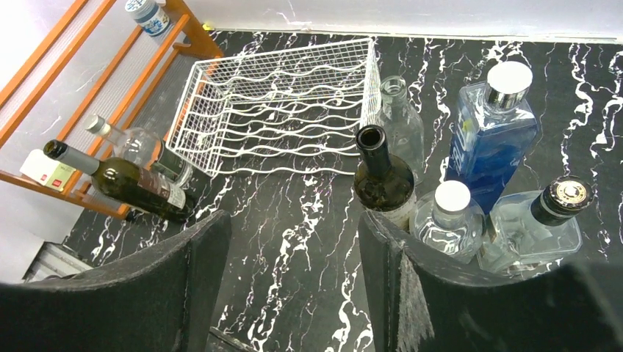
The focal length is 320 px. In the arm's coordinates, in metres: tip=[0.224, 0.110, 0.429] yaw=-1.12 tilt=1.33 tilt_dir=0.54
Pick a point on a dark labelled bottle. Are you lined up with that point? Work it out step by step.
Dark labelled bottle: pixel (383, 176)
Spot straight below the gripper: (392, 295)
Offset right in the picture ≈ 0.026 m (measured parallel to the ground, though from here the point appears left of the landing spot)
Offset up in the picture ≈ 0.106 m
Picture right, in the arm's axes = (cos(yaw), sin(yaw)) = (cos(-1.12), sin(-1.12)) = (0.436, -0.900)
Picture up, in the arm's axes = (-sin(yaw), cos(yaw)) = (0.900, 0.436)
Move = offset right × picture right + offset up × picture up = 0.026 × (0.436, -0.900) + 0.106 × (0.900, 0.436) = (0.107, 0.023) m
New position = tip + move = (0.224, 0.110) + (0.107, 0.023) = (0.331, 0.133) m
Distance to move = √(0.107² + 0.023²) = 0.109 m
Lined up (within 0.02 m)? 0.109 ≥ 0.02, so no
